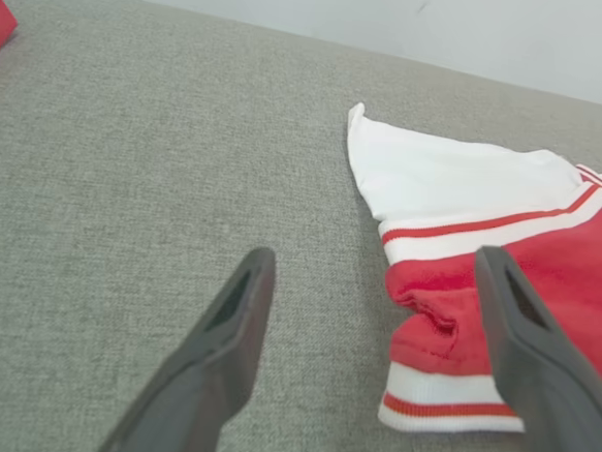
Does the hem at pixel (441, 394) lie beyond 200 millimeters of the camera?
no
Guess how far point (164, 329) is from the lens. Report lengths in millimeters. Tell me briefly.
The camera sees point (164, 329) at a depth of 158 millimeters.
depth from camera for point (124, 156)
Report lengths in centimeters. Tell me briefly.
The distance from the camera to point (124, 156) is 21.3 centimeters.
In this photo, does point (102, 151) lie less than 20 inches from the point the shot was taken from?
yes
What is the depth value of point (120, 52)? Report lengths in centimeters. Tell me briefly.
The estimated depth of point (120, 52) from the camera is 28.6 centimeters.
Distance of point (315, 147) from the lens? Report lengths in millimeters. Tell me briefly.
Point (315, 147) has a depth from the camera of 245 millimeters.
